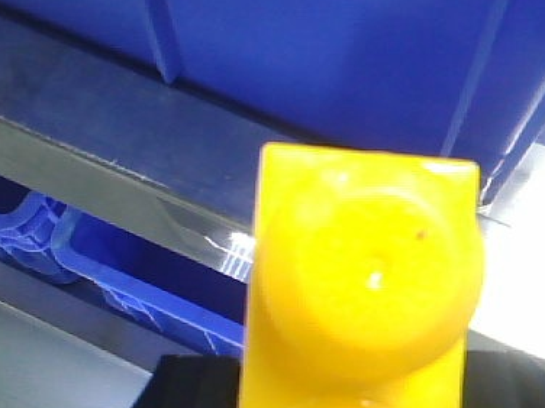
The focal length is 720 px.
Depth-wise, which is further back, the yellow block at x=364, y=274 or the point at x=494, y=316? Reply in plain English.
The farther one is the point at x=494, y=316.

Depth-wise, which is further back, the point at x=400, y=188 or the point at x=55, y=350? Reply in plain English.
The farther one is the point at x=55, y=350.

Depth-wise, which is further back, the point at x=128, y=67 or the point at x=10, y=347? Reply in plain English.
The farther one is the point at x=10, y=347.

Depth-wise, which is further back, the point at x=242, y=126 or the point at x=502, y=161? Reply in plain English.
The farther one is the point at x=242, y=126.

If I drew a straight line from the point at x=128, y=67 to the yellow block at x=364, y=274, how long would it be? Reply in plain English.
roughly 20.5 cm

